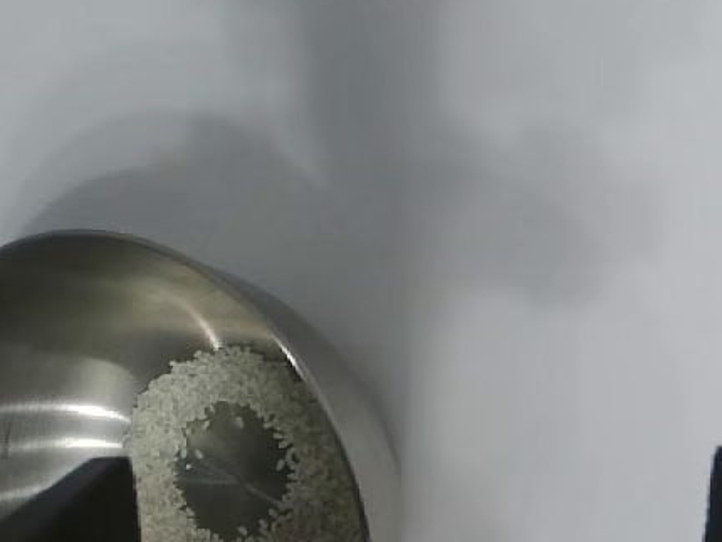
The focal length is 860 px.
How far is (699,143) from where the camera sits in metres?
0.288

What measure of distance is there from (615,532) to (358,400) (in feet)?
0.327

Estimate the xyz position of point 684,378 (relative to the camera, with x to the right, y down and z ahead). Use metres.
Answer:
(0.109, 0.036, 0.285)

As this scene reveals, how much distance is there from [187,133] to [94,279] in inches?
3.31

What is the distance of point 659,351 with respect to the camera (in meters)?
0.289

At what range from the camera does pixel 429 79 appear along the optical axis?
12.83 inches

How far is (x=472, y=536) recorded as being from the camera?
0.310 meters

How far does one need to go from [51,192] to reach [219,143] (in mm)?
86

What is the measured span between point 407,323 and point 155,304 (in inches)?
3.83

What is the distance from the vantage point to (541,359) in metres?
0.304

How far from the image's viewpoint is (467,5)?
0.322m

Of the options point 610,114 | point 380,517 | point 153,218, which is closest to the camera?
point 380,517

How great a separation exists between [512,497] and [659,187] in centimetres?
12.1

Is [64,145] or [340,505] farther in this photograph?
[64,145]

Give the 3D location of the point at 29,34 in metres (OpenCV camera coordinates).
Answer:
(-0.147, -0.105, 0.399)

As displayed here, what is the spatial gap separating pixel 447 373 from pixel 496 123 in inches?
3.70

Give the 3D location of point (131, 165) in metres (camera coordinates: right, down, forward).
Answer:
(-0.097, -0.045, 0.375)

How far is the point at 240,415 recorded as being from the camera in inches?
13.56

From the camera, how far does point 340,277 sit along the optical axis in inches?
13.20

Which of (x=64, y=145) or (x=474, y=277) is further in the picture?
(x=64, y=145)

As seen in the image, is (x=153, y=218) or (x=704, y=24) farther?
(x=153, y=218)

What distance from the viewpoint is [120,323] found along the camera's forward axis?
13.25 inches

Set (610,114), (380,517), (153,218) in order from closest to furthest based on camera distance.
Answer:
(380,517) < (610,114) < (153,218)
